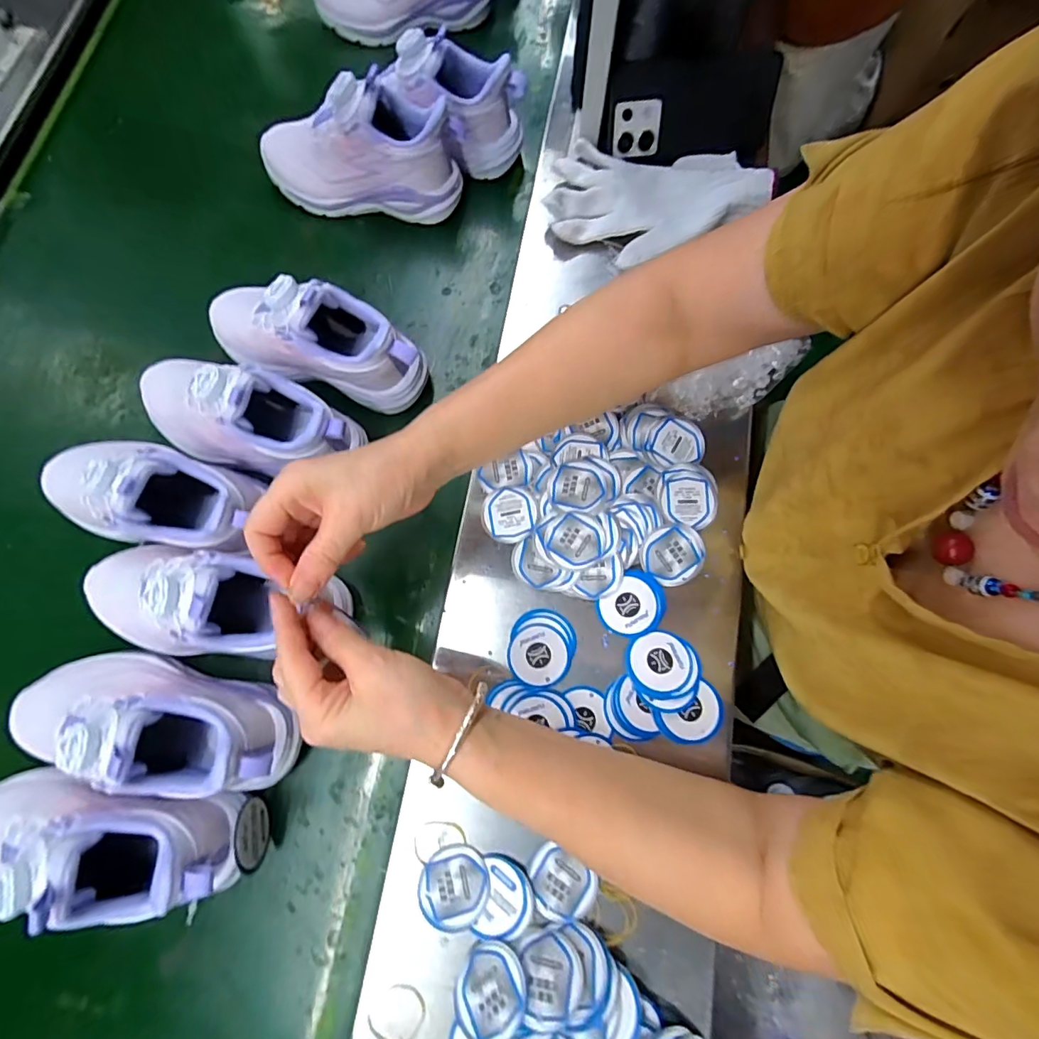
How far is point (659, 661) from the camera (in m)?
0.380
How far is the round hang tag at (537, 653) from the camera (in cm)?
39.0
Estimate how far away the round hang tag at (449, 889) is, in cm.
35.1
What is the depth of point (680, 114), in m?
0.480
